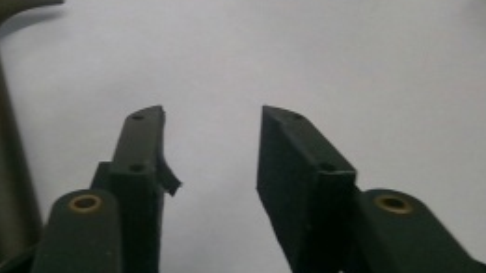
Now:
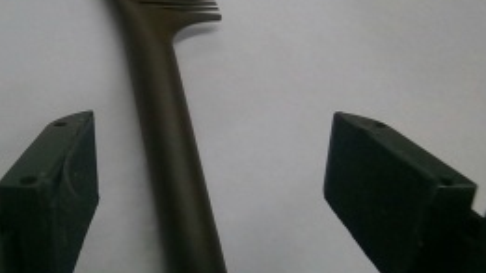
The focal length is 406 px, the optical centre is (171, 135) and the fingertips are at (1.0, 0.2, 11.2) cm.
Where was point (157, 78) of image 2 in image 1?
out of view
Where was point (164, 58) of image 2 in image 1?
out of view
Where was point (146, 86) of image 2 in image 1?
out of view
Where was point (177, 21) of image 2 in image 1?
[3, 6]
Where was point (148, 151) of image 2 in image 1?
out of view
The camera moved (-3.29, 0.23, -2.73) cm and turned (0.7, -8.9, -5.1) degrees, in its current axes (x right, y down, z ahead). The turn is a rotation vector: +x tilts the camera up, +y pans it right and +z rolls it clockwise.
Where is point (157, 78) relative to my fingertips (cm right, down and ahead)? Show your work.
Same point in image 1: out of view, so can't triangulate
Estimated depth ≈ 15.2 cm
Right of the camera = (x - centre x) · depth / focal length = (157 - 171) · 15.2 / 406 = -0.5 cm
Down from the camera = (y - centre y) · depth / focal length = (78 - 135) · 15.2 / 406 = -2.1 cm
From the fingertips = (right, down, depth) - fingertips = (-0.5, -2.1, 15.2) - (1.0, 0.2, 11.2) = (-1.5, -2.3, 4.0) cm
If I closed now, would that point be between the fingertips? no
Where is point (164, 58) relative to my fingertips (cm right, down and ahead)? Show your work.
Same point in image 1: out of view, so can't triangulate
Estimated depth ≈ 15.6 cm
Right of the camera = (x - centre x) · depth / focal length = (164 - 171) · 15.6 / 406 = -0.3 cm
Down from the camera = (y - centre y) · depth / focal length = (58 - 135) · 15.6 / 406 = -3.0 cm
From the fingertips = (right, down, depth) - fingertips = (-0.3, -3.0, 15.6) - (1.0, 0.2, 11.2) = (-1.3, -3.2, 4.4) cm
If I closed now, would that point be between the fingertips? no
